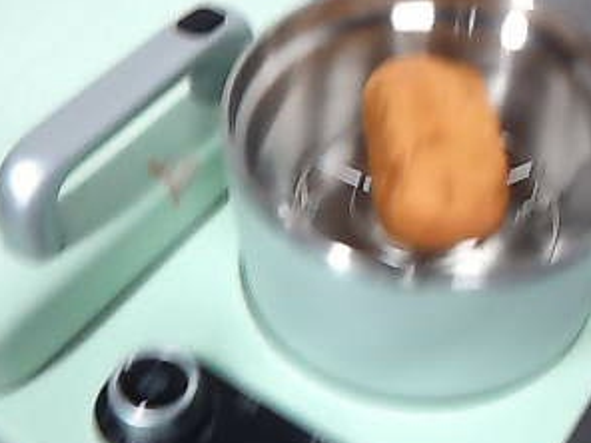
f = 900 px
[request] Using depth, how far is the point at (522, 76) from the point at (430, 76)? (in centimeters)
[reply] Best guess: 4.8 cm.
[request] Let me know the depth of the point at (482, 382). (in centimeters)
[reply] 33.4 cm.
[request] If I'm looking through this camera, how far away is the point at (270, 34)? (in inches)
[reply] Looks like 13.7 in.
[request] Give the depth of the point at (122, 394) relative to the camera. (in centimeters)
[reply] That's 33.1 cm.
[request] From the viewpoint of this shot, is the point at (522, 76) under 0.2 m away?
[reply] no
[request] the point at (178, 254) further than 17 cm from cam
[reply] yes
